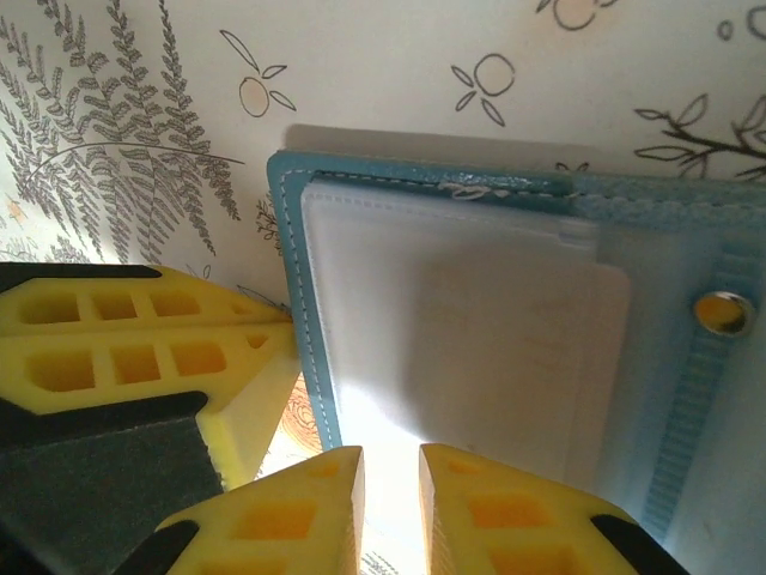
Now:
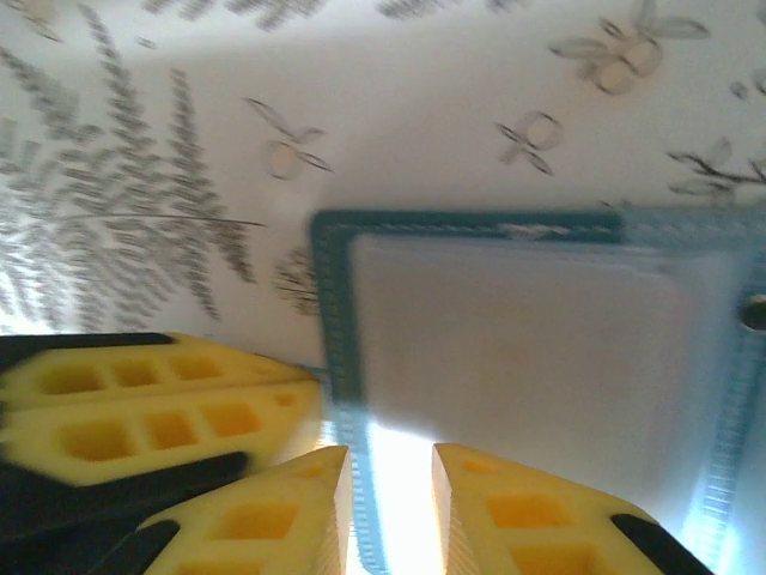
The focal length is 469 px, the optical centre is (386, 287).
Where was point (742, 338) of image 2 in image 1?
[699, 337]
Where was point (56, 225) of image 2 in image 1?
[84, 150]
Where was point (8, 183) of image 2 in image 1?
[46, 107]
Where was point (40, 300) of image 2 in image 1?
[83, 219]
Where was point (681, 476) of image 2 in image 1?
[620, 474]
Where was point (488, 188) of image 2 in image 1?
[441, 138]
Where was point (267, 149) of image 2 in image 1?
[240, 83]
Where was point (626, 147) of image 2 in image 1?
[586, 98]
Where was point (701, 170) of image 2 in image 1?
[671, 131]
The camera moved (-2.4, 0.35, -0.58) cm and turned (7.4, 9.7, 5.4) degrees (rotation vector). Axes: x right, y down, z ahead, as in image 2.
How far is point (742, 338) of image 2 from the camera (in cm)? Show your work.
In image 1: (699, 337)
Lens distortion: small
With the camera's turn undone = (699, 337) rotated by (-7.4, -9.7, -5.4) degrees = (605, 368)
Disparity in x = 605 − 742 = -137 px
Pixels from centre = 605 − 386 = 219 px
Depth = (focal length × move right − pixels from centre × move ahead) ÷ disparity = (469 × (-2.4) − 219 × (-0.58)) ÷ (-137) = (-1125.6 − (-127.02)) ÷ (-137) = -998.58 ÷ (-137) = 7.3 cm
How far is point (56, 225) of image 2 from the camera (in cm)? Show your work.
In image 1: (84, 150)
Lens distortion: small
With the camera's turn undone = (84, 150) rotated by (-7.4, -9.7, -5.4) degrees = (-43, 235)
Disparity in x = -43 − 56 = -99 px
Pixels from centre = -43 − 386 = -429 px
Depth = (focal length × move right − pixels from centre × move ahead) ÷ disparity = (469 × (-2.4) − (-429) × (-0.58)) ÷ (-99) = (-1125.6 − 248.82) ÷ (-99) = -1374.42 ÷ (-99) = 13.9 cm
